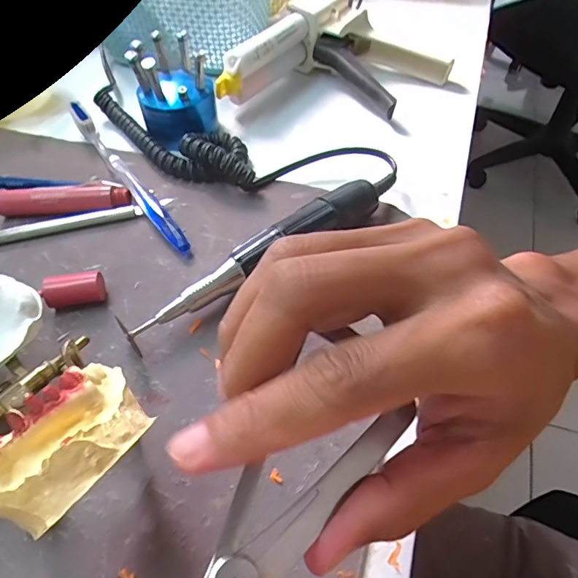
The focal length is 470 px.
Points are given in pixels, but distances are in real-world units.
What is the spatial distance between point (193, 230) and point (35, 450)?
18.9 cm

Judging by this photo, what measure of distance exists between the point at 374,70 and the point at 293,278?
15.87 inches

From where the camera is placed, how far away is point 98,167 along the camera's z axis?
0.355 metres

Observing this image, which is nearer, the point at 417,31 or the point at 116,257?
the point at 116,257

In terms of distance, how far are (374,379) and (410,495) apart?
0.144 ft

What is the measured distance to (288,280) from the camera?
11.7 cm

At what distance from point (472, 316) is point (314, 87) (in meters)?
0.377

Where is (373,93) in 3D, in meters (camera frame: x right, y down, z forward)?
(0.070, -0.163, 0.389)

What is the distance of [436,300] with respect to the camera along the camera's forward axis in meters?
0.123

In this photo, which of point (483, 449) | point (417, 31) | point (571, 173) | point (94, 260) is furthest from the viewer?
point (571, 173)

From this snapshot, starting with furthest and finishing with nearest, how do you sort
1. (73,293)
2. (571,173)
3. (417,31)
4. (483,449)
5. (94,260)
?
(571,173) → (417,31) → (94,260) → (73,293) → (483,449)

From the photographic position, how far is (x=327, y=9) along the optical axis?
0.413 m

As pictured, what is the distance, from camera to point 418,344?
114 mm

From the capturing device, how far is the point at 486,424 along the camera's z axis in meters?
0.137

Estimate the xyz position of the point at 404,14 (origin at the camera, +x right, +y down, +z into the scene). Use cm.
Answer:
(15.3, -36.5, 61.9)

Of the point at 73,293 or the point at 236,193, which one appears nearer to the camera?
the point at 73,293

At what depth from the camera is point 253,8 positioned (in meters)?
0.413

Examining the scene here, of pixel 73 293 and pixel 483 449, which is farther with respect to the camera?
pixel 73 293

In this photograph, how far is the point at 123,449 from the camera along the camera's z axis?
0.494 feet

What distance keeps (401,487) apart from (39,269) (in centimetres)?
25.5

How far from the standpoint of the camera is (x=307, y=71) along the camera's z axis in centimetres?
44.4

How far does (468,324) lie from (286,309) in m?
0.045

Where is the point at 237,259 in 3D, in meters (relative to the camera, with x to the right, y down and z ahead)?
(-0.029, -0.017, 0.264)
